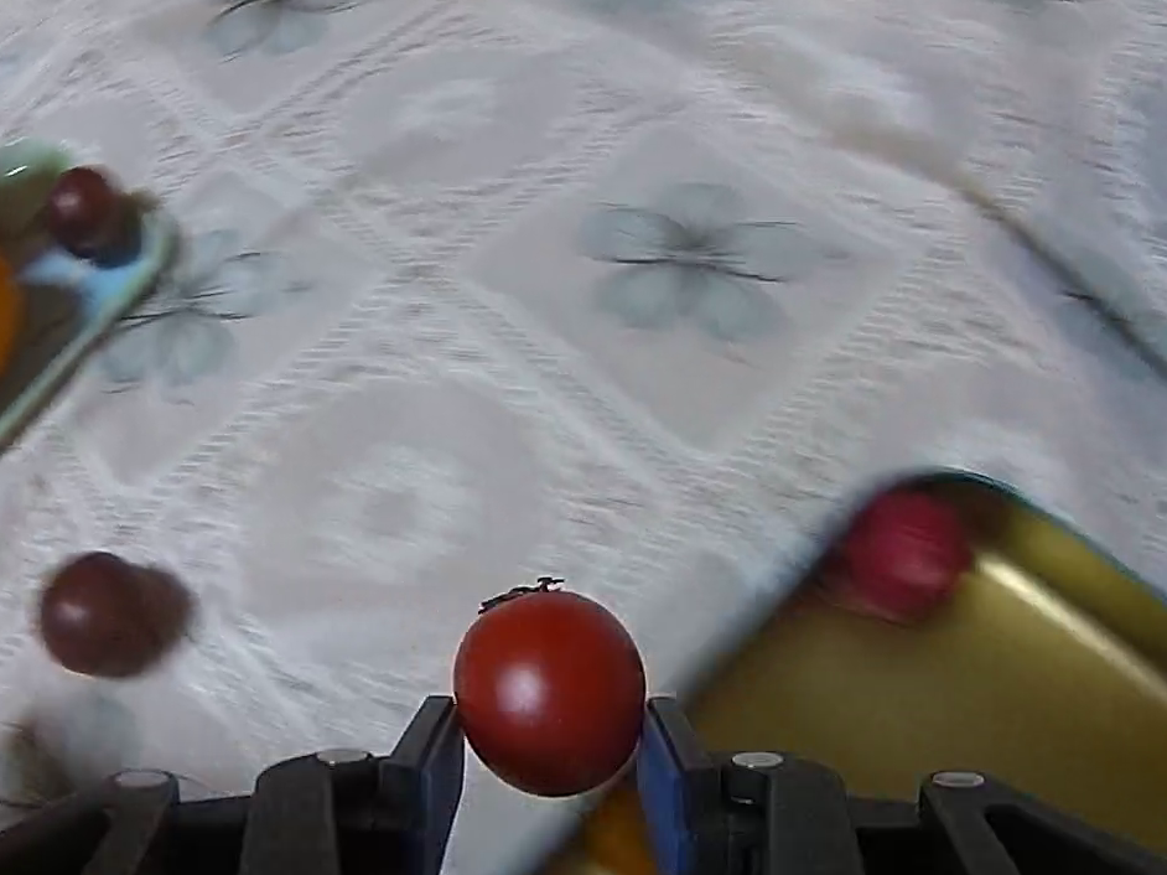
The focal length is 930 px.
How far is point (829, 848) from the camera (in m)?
0.076
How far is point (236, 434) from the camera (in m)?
0.291
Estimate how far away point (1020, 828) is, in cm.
7.8
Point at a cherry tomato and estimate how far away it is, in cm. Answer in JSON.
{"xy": [551, 692], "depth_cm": 13.1}
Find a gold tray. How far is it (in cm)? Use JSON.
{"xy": [1158, 735], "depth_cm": 22.6}
